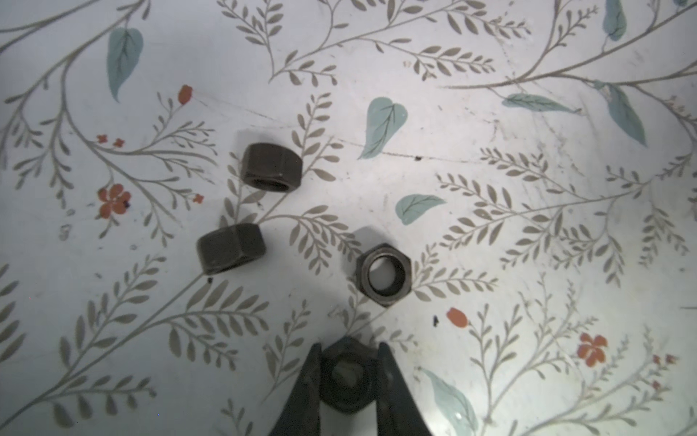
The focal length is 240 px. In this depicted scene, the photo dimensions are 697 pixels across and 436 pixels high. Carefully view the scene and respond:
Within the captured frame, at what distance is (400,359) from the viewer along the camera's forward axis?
102mm

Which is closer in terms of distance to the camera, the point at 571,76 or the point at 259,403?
the point at 259,403

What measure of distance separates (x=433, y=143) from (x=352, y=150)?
0.039 metres

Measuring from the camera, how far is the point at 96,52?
0.107 m

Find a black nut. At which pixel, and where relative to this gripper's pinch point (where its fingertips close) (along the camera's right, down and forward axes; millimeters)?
(347, 377), offset (0, 7, 2)

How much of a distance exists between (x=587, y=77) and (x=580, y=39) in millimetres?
21

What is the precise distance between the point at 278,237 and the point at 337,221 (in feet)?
0.085

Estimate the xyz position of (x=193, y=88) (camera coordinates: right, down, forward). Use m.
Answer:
(-0.069, -0.054, 0.109)

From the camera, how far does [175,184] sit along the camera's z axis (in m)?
0.103

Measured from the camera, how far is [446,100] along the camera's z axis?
120mm

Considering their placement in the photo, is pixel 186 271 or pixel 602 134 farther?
pixel 602 134

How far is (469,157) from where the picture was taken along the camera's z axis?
0.117 m

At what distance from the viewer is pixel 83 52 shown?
107 millimetres

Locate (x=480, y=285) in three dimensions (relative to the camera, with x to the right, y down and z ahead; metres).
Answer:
(0.059, 0.028, 0.109)

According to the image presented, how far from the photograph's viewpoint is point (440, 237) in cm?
11.0

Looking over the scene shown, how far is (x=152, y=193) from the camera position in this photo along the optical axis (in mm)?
102

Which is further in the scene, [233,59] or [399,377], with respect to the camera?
[233,59]

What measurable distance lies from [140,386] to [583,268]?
0.636ft
